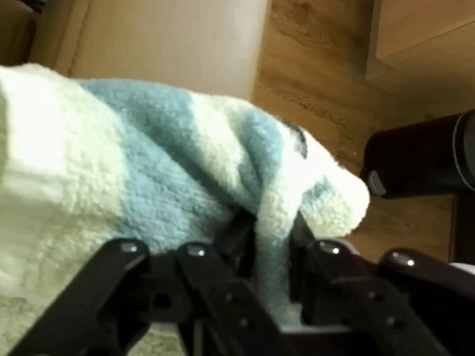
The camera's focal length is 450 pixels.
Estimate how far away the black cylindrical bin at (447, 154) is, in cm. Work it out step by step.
Actual size ≈ 18.9 cm
Edge pixels: (435, 119), (439, 194)
Size in pixels = √((439 - 435)² + (194 - 119)²) = 75 px
Depth = focal length × actual size / size in pixels = 450 × 18.9 / 75 = 113.4 cm
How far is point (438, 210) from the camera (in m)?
1.418
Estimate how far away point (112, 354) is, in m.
0.087
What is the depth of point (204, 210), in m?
0.152
